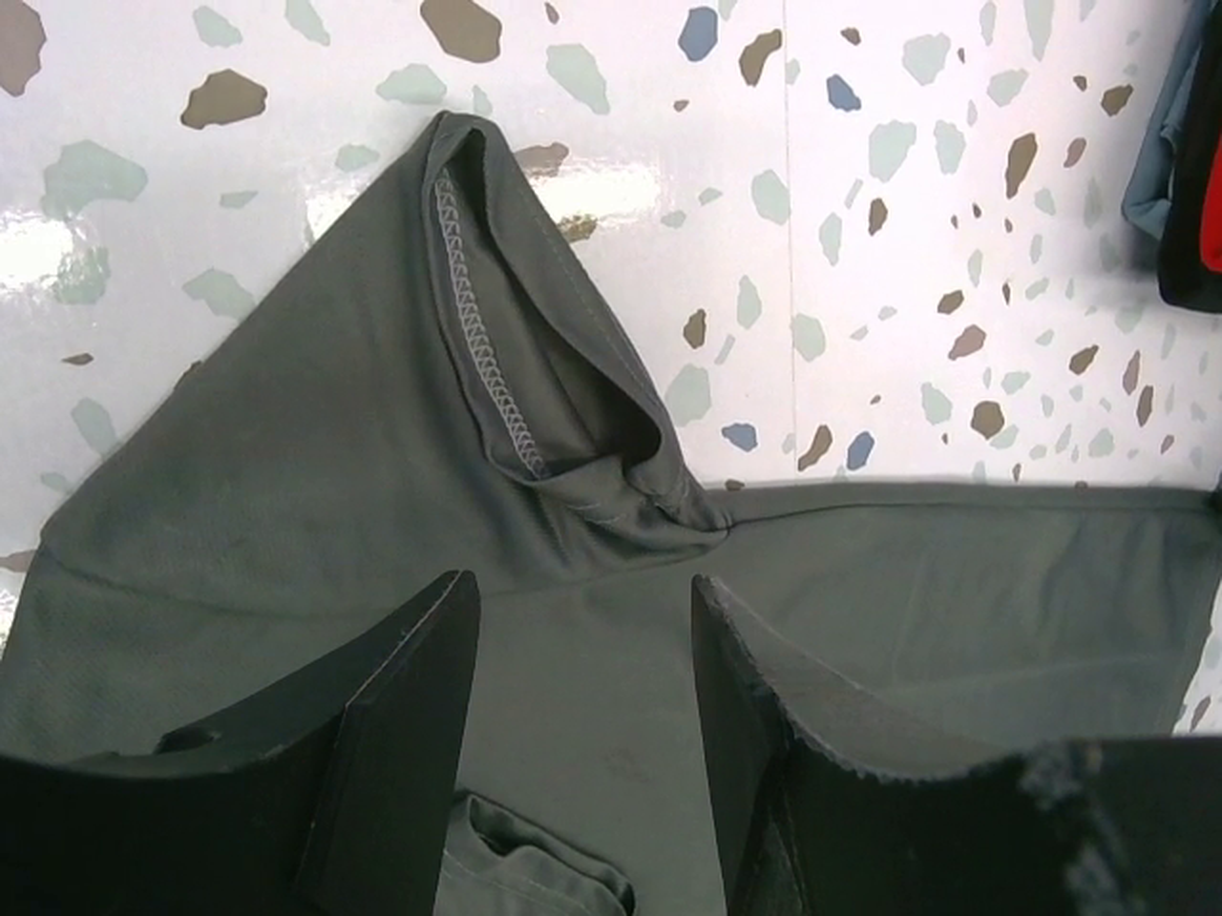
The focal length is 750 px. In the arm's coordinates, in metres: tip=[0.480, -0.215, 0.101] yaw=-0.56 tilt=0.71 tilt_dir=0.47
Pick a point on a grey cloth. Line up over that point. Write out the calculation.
Grey cloth: at (434, 401)
Where the gripper would land: (476, 481)
Offset right in the image ≈ -0.012 m
Offset up in the image ≈ 0.025 m
Image right, in the arm's axes = (cos(yaw), sin(yaw)) = (cos(-0.56), sin(-0.56)) = (0.847, -0.531)
Image up, in the arm's axes = (-sin(yaw), cos(yaw)) = (0.531, 0.847)
Move = offset right × image right + offset up × image up = -0.012 × (0.847, -0.531) + 0.025 × (0.531, 0.847) = (0.003, 0.028) m
Goal = tip + move = (0.480, -0.215) + (0.003, 0.028) = (0.483, -0.187) m
Length of the move = √(0.003² + 0.028²) = 0.028 m
Lined up already (within 0.02 m)? 0.028 ≥ 0.02, so no
